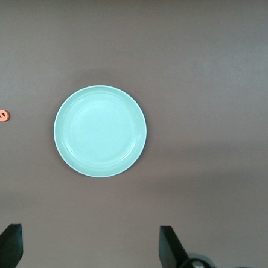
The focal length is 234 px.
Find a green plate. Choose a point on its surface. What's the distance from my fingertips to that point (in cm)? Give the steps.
Where the fingertips would meet: pixel (93, 230), depth ≈ 16.4 cm
Green plate: pixel (100, 130), depth ≈ 52.2 cm
Ahead = object depth − fingertip depth = 52.2 − 16.4 = 35.8 cm
Right of the fingertips ≈ -0.8 cm
Down from the fingertips ≈ -9.3 cm
Total distance = √(ahead² + right² + down²) = √(35.8² + (-0.8)² + (-9.3)²) = 37.0 cm
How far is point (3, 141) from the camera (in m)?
0.528
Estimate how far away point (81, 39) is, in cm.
49.4
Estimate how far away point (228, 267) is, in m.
0.578
